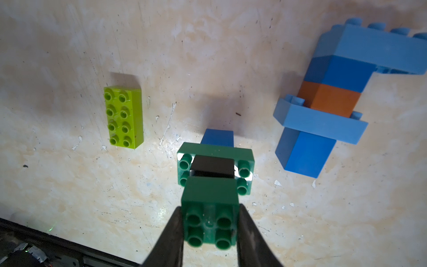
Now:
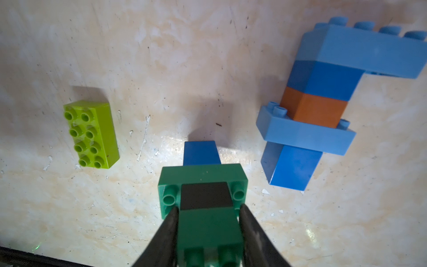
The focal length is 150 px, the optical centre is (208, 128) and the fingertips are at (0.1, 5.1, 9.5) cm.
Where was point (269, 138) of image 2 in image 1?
[286, 124]
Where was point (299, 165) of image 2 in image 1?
[312, 152]
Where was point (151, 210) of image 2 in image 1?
[166, 196]
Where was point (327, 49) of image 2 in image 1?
[343, 45]
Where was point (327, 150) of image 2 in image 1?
[340, 138]
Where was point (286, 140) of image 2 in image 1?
[302, 127]
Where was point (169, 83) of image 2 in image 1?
[197, 74]
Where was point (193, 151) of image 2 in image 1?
[212, 136]
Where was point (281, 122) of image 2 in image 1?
[299, 109]
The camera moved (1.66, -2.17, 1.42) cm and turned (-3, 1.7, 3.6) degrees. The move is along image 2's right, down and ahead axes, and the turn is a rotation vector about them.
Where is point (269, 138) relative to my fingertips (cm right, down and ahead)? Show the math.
Match in image 1: (286, 124)
Lens distortion: small
With the camera's turn undone = (286, 124) rotated by (3, -1.7, -3.6) degrees = (280, 112)
Parallax in y = 112 − 138 = -26 px
Pixels from centre = 112 − 128 = -16 px
Depth = (focal length × move down − pixels from centre × move ahead) / parallax = (150 × (-2.17) − (-16) × 1.42) / (-26) = (-325.5 − (-22.72)) / (-26) = -302.78 / (-26) = 11.6 cm
Right of the camera = (x − centre x) × depth / focal length = (269 − 208) × 11.6 / 150 = 4.7 cm
Down from the camera = (y − centre y) × depth / focal length = (138 − 128) × 11.6 / 150 = 0.8 cm
From the fingertips = (right, down, depth) − fingertips = (4.7, 0.8, 11.6) − (0.1, 5.1, 9.5) = (4.6, -4.3, 2.1) cm
If I closed now, would that point be between the fingertips? no
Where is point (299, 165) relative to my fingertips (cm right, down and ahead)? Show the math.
Match in image 1: (312, 152)
Lens distortion: small
With the camera's turn undone = (312, 152) rotated by (3, -1.7, -3.6) degrees = (306, 137)
Parallax in y = 137 − 165 = -28 px
Pixels from centre = 137 − 128 = 9 px
Depth = (focal length × move down − pixels from centre × move ahead) / parallax = (150 × (-2.17) − 9 × 1.42) / (-28) = (-325.5 − 12.78) / (-28) = -338.28 / (-28) = 12.1 cm
Right of the camera ≈ 7.3 cm
Down from the camera ≈ 2.8 cm
From the fingertips = (right, down, depth) − fingertips = (7.3, 2.8, 12.1) − (0.1, 5.1, 9.5) = (7.2, -2.3, 2.6) cm
If I closed now, would that point be between the fingertips? no
